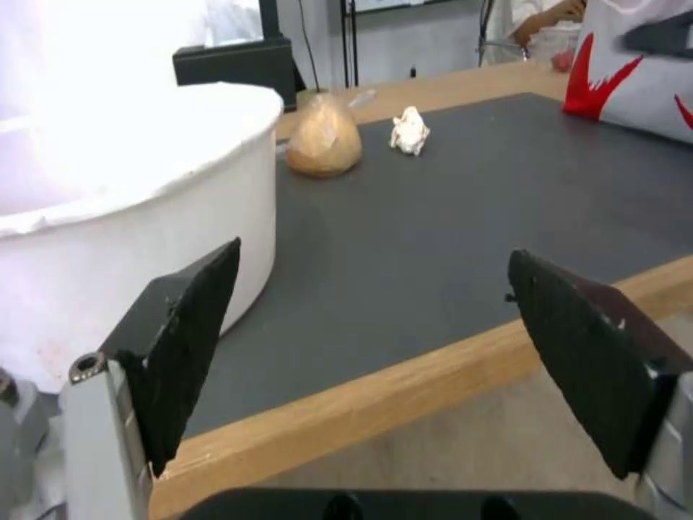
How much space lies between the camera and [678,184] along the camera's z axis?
0.325 meters

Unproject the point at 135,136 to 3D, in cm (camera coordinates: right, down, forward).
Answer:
(-19.3, -8.6, 31.9)

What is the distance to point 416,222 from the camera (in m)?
0.313

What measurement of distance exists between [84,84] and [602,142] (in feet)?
2.827

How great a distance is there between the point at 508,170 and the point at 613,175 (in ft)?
0.327

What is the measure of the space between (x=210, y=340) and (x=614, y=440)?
108 mm

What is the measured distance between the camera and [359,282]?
0.258 m

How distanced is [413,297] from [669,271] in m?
0.178

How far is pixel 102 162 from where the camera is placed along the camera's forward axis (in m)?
0.308

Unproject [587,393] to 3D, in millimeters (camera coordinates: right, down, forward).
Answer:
(62, 25, 89)

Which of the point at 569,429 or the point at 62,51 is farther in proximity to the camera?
the point at 569,429

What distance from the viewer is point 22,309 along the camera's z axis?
164 mm

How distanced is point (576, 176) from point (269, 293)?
0.320 meters

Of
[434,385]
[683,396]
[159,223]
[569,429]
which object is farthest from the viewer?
[569,429]

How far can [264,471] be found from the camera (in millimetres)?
187

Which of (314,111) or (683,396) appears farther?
(314,111)

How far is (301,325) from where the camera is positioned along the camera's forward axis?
0.752 feet

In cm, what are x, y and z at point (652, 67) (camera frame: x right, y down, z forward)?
(33.8, -16.0, 38.1)

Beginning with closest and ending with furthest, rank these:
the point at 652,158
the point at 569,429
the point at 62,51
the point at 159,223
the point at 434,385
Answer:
the point at 159,223, the point at 434,385, the point at 652,158, the point at 62,51, the point at 569,429

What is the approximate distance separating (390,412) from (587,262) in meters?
0.174

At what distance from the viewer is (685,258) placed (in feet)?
0.814

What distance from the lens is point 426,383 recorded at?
7.73 inches
